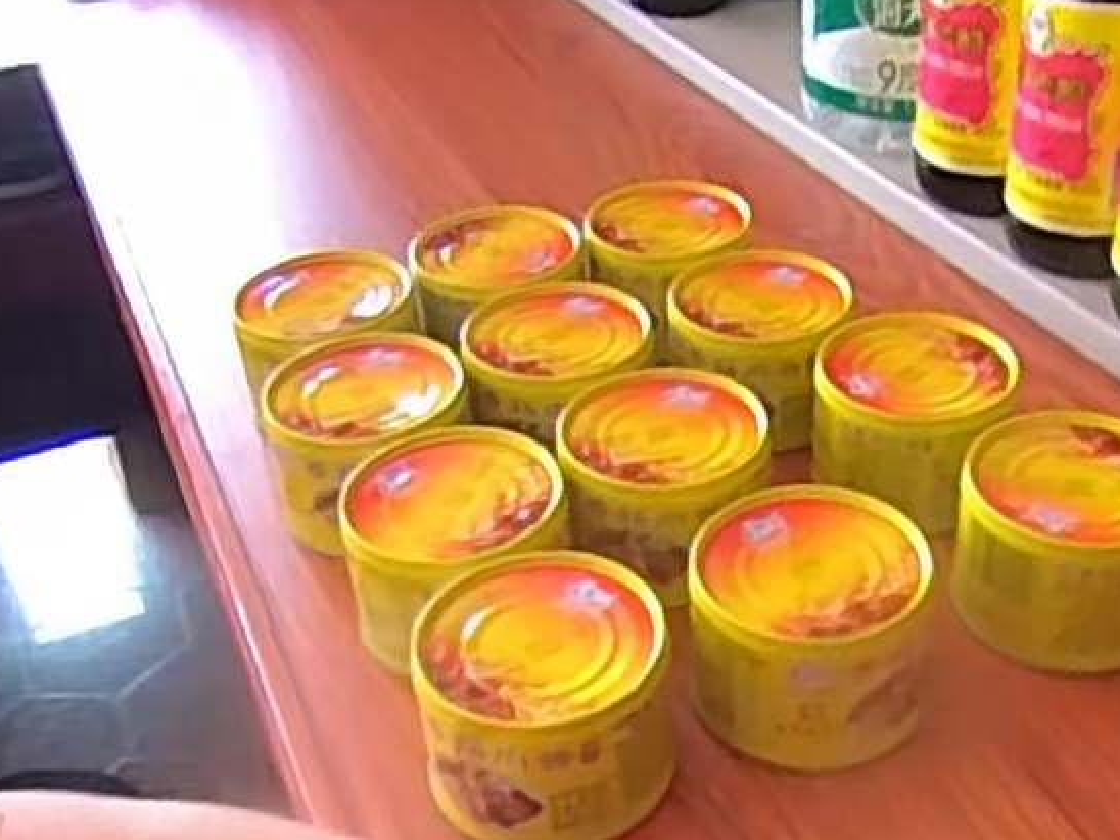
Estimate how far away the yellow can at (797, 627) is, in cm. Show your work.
Endpoints: (808, 483), (808, 772)
Real size ~ 8.8 cm
Apparent size = 772 - 483 = 289 px
Focal length ~ 1420 px
Depth = focal length * real size / apparent size = 1420 * 8.8 / 289 = 43.2 cm
